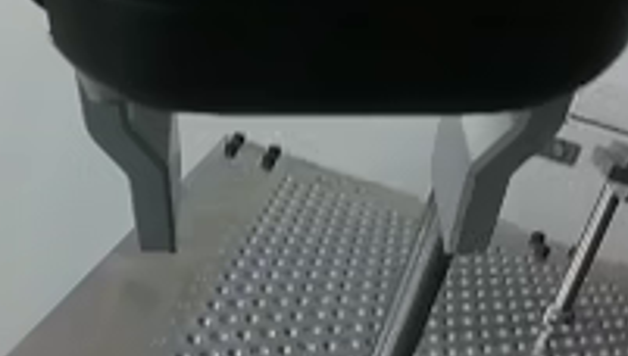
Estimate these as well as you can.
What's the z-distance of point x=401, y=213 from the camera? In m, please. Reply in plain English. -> In camera coordinates, point x=401, y=213 has a depth of 0.699 meters.
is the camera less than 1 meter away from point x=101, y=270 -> yes
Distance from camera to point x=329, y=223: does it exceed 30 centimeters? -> yes
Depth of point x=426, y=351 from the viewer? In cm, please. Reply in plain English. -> The camera is separated from point x=426, y=351 by 49.1 centimeters.
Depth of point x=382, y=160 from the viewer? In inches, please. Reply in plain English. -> The range from the camera to point x=382, y=160 is 47.3 inches.
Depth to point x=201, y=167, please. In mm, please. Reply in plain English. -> In this image, the depth of point x=201, y=167 is roughly 658 millimeters.
